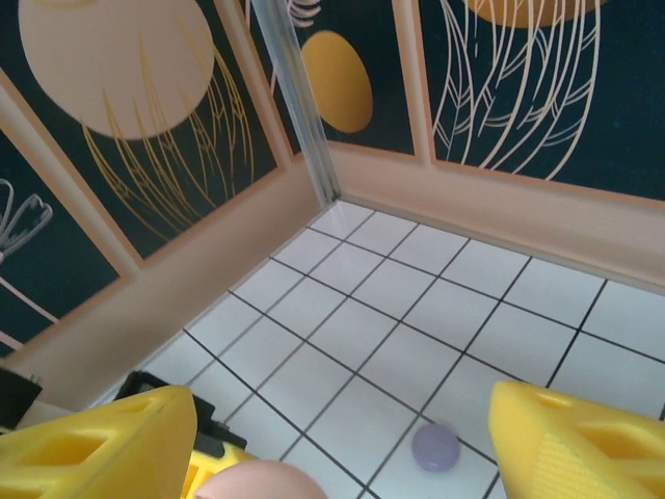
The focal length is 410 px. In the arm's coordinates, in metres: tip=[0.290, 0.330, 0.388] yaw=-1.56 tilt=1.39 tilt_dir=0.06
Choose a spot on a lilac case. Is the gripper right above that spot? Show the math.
Lilac case: at (435, 448)
Where the gripper would land: below the picture
Offset right in the picture: about 0.016 m
Offset up in the picture: about 0.164 m
Picture right, in the arm's axes = (cos(yaw), sin(yaw)) = (cos(-1.56), sin(-1.56)) = (0.011, -1.000)
Picture up, in the arm's axes = (-sin(yaw), cos(yaw)) = (1.000, 0.011)
Move = offset right * picture right + offset up * picture up = 0.016 * (0.011, -1.000) + 0.164 * (1.000, 0.011) = (0.164, -0.014) m
Target = tip + move = (0.290, 0.330) + (0.164, -0.014) = (0.454, 0.316) m
Length of the move = sqrt(0.164^2 + (-0.014)^2) = 0.165 m
Lined up (within 0.02 m)? 0.165 >= 0.02, so no
